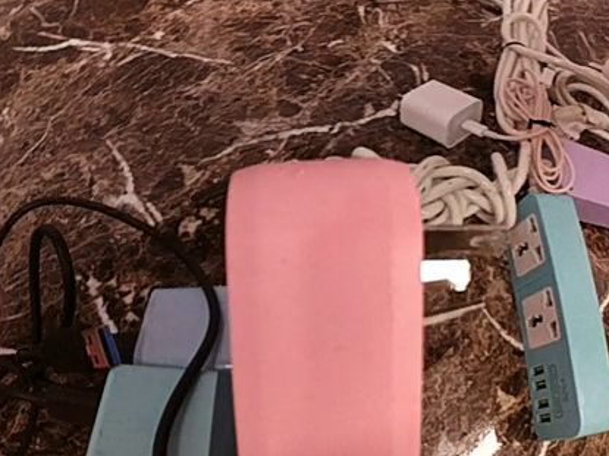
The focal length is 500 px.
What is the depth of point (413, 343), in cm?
7.6
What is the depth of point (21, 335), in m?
0.244
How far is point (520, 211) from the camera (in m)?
0.319
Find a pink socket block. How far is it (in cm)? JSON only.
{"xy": [325, 235], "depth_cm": 7.5}
